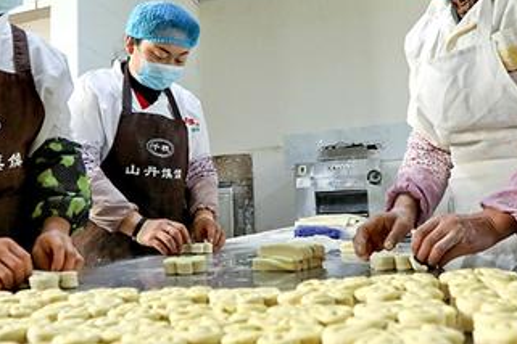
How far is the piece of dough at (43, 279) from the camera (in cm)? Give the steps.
Edges: (28, 280), (59, 280)
Real size ~ 6.8 cm
Size in the image = 59 - 28 = 31 px
Focal length ~ 560 px
Distance = focal length * real size / size in the image = 560 * 6.8 / 31 = 122.8 cm
